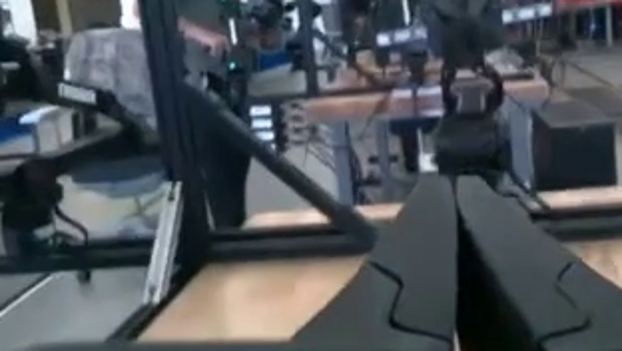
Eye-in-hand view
(1) What's the camera's distance to the spot at column 42, row 258?
Solution: 91.7 cm
(2) From the camera, how far is the spot at column 198, row 234?
Solution: 85.8 cm
(3) Can you tell me which is farther away, the spot at column 146, row 322 or the spot at column 583, row 78?
Solution: The spot at column 583, row 78
(4) Compare the spot at column 10, row 224 with the spot at column 539, row 126: which one is closer to the camera?
Solution: The spot at column 10, row 224
